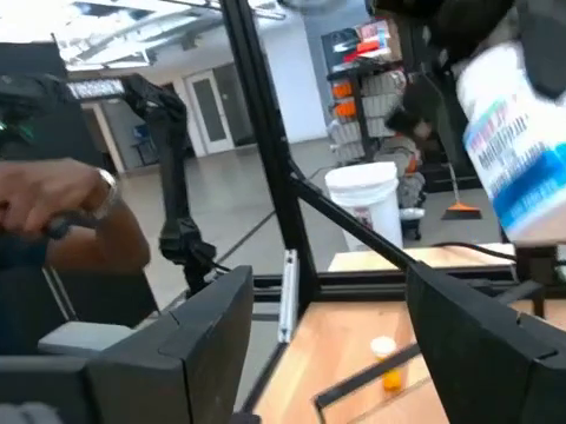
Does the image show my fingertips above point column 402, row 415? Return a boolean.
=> True.
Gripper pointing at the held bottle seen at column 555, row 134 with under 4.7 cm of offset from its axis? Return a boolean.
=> false
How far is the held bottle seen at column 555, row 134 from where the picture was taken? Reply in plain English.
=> Its depth is about 14.3 cm.
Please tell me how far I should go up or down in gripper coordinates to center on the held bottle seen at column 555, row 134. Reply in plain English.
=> Move the gripper 3.4 cm up.
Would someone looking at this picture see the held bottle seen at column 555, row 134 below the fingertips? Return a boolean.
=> False.
